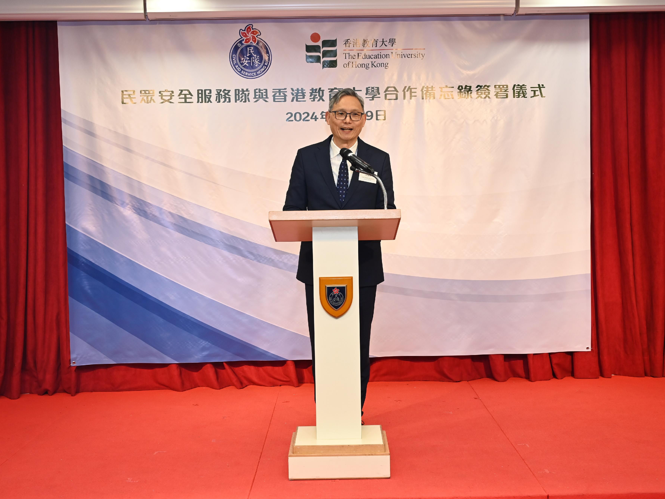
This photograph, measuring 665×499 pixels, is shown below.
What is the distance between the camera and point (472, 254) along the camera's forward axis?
385 cm

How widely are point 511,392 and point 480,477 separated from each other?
136 centimetres

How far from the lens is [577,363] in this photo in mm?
3885

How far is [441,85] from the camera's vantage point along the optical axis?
3823 millimetres

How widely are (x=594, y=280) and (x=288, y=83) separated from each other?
252 cm

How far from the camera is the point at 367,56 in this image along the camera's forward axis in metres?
3.80

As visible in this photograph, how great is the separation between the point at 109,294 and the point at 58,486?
1.64m

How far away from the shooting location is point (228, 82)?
379 cm

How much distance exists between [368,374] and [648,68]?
297 centimetres

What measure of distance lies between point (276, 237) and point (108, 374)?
85.0 inches

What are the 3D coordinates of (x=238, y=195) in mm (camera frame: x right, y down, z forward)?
(-633, -364, 3792)

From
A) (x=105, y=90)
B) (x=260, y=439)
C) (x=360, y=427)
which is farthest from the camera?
(x=105, y=90)

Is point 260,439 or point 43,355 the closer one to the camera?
point 260,439

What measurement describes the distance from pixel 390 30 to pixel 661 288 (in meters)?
2.56

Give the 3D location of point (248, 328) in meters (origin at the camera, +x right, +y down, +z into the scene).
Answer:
(-0.57, 0.54, 3.85)

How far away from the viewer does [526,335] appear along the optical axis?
12.7 ft

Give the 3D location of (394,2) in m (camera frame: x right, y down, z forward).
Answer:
(0.40, -1.59, 3.61)

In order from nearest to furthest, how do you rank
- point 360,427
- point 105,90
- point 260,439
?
point 360,427
point 260,439
point 105,90

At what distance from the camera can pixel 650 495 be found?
2197 mm

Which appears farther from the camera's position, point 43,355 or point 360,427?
point 43,355

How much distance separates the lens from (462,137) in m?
3.83

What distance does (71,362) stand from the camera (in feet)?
12.5

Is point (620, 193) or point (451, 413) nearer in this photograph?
point (451, 413)
